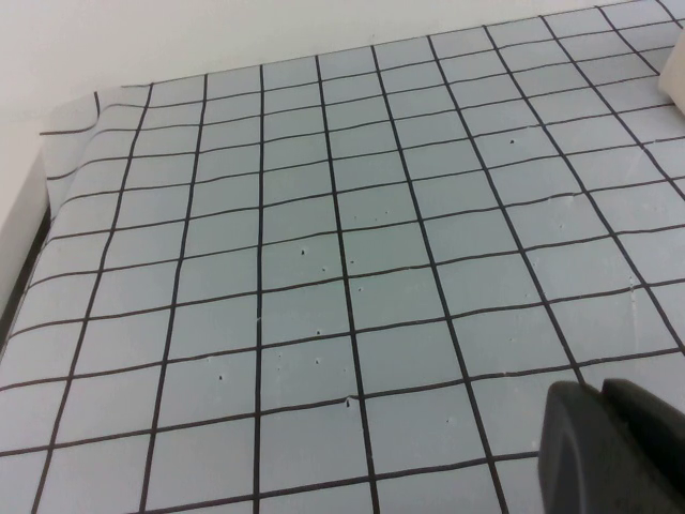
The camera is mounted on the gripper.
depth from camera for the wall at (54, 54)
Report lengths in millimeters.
Somewhere near 580 millimeters.
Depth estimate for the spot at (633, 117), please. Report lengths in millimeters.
About 487 millimeters.
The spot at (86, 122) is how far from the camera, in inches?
Depth: 22.3 inches.
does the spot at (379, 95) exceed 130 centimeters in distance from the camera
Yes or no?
no
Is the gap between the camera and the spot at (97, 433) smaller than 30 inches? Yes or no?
yes
